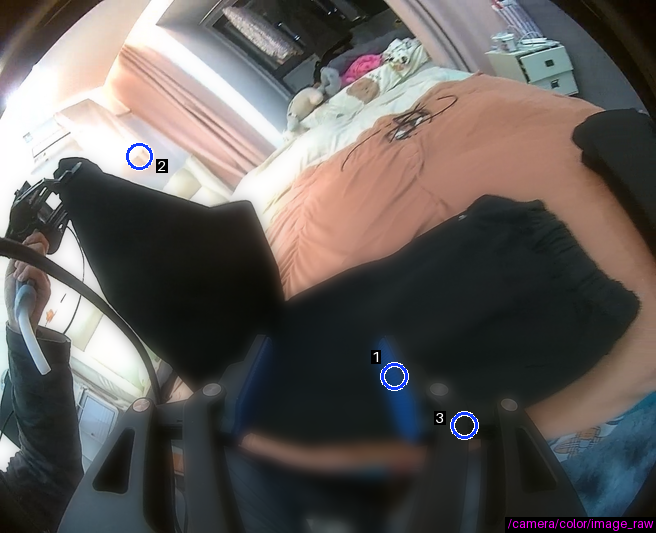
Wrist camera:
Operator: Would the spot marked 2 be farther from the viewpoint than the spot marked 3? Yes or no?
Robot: yes
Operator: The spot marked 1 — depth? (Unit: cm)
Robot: 9.2 cm
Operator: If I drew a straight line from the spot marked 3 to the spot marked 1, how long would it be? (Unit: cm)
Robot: 3.5 cm
